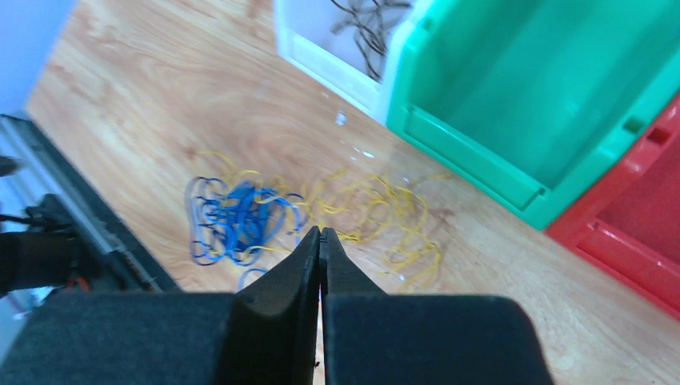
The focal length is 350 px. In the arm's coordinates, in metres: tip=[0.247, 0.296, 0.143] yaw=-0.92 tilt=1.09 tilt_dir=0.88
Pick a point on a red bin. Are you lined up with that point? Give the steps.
Red bin: at (633, 248)
Where the gripper would land if it went straight down: (396, 243)
Error right in the picture ≈ 0.132 m
Error up in the picture ≈ -0.005 m
Picture right, in the arm's axes = (cos(yaw), sin(yaw)) = (cos(-0.92), sin(-0.92)) = (0.606, -0.796)
Picture up, in the arm's axes = (-sin(yaw), cos(yaw)) = (0.796, 0.606)
Move = error right * picture right + error up * picture up = 0.132 * (0.606, -0.796) + (-0.005) * (0.796, 0.606) = (0.076, -0.108) m
Target = tip + move = (0.247, 0.296) + (0.076, -0.108) = (0.323, 0.188) m
Distance to move = sqrt(0.076^2 + (-0.108)^2) = 0.132 m
Lined up (within 0.02 m)? 0.132 >= 0.02, so no
